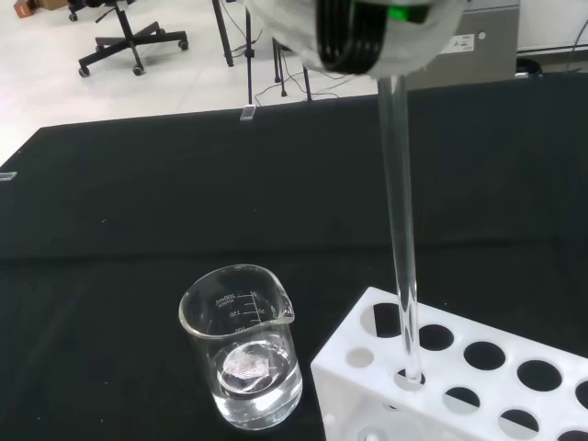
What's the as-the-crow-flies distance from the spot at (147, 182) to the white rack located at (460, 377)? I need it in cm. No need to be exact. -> 50 cm
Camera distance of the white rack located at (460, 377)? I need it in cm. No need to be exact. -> 30 cm
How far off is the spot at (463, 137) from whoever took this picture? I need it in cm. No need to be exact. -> 67 cm
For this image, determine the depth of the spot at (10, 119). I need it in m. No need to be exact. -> 2.96 m
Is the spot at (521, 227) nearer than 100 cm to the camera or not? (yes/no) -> yes
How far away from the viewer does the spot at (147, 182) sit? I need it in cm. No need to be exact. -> 70 cm
